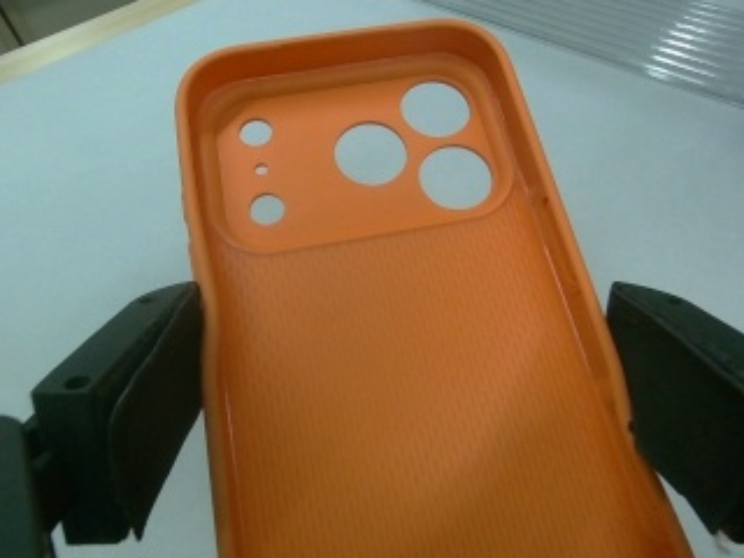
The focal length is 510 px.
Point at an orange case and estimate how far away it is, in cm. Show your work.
Position in the image: (412, 382)
Endpoints: (207, 322), (589, 285)
Span in the image = sqrt((589 - 207)^2 + (322 - 285)^2) = 384 px
True span: about 6.8 cm
Depth = focal length * true span / span in the image = 510 * 6.8 / 384 = 9.0 cm
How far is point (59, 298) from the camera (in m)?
0.205
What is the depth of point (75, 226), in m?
0.231
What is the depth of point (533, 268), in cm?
9.6
